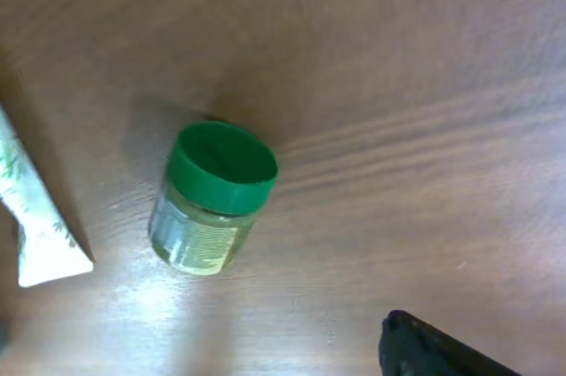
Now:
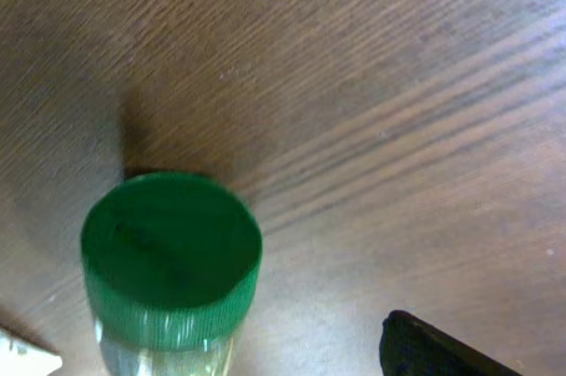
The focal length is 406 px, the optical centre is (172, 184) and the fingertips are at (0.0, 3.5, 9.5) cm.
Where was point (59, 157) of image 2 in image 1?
[176, 98]
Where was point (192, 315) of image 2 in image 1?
[238, 186]
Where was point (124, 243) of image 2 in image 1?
[201, 145]
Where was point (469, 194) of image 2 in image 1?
[416, 202]
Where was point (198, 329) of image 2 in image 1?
[239, 198]
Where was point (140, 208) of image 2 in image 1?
[215, 135]
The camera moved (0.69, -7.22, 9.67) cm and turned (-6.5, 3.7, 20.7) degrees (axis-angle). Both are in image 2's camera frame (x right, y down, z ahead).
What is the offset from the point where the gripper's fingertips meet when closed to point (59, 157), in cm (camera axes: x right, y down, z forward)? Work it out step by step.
Match in image 1: (176, 98)
Lens distortion: small
With the camera's turn undone = (176, 98) rotated by (6.5, -3.7, -20.7) degrees = (110, 58)
Parallax in y = 58 - 157 = -99 px
Pixels from centre = 58 - 184 = -126 px
Depth = (focal length * move down - pixels from centre * move ahead) / parallax = (406 * (-7.22) - (-126) * 9.67) / (-99) = (-2931.32 - (-1218.42)) / (-99) = -1712.9 / (-99) = 17.3 cm
Right of the camera = (x - centre x) * depth / focal length = (59 - 172) * 17.3 / 406 = -4.8 cm
Down from the camera = (y - centre y) * depth / focal length = (157 - 184) * 17.3 / 406 = -1.2 cm
From the fingertips = (right, down, depth) - fingertips = (-4.8, -1.2, 17.3) - (0.0, 3.5, 9.5) = (-4.8, -4.7, 7.8) cm
If I closed now, would that point be between the fingertips? no
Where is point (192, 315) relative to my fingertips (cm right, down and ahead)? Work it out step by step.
Match in image 1: (238, 186)
Lens distortion: small
With the camera's turn undone = (238, 186) rotated by (6.5, -3.7, -20.7) degrees = (201, 122)
Parallax in y = 122 - 315 = -193 px
Pixels from centre = 122 - 184 = -62 px
Depth = (focal length * move down - pixels from centre * move ahead) / parallax = (406 * (-7.22) - (-62) * 9.67) / (-193) = (-2931.32 - (-599.54)) / (-193) = -2331.78 / (-193) = 12.1 cm
Right of the camera = (x - centre x) * depth / focal length = (192 - 172) * 12.1 / 406 = 0.6 cm
Down from the camera = (y - centre y) * depth / focal length = (315 - 184) * 12.1 / 406 = 3.9 cm
From the fingertips = (right, down, depth) - fingertips = (0.6, 3.9, 12.1) - (0.0, 3.5, 9.5) = (0.6, 0.4, 2.6) cm
If I closed now, would that point be between the fingertips? no
